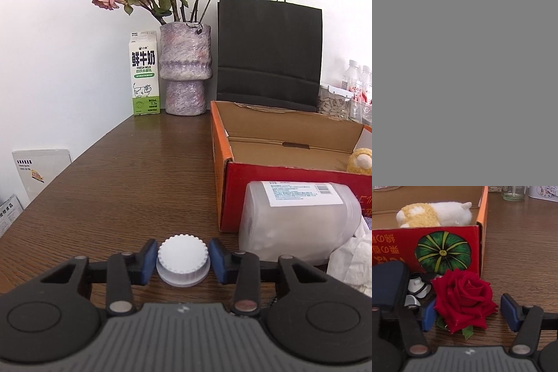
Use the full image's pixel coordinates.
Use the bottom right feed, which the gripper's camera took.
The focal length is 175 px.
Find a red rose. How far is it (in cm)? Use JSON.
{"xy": [465, 299], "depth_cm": 12.9}
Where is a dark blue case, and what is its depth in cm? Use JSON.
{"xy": [376, 289], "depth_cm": 13.8}
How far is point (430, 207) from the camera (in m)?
0.251
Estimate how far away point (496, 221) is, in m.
0.325
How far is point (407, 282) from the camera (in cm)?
16.4
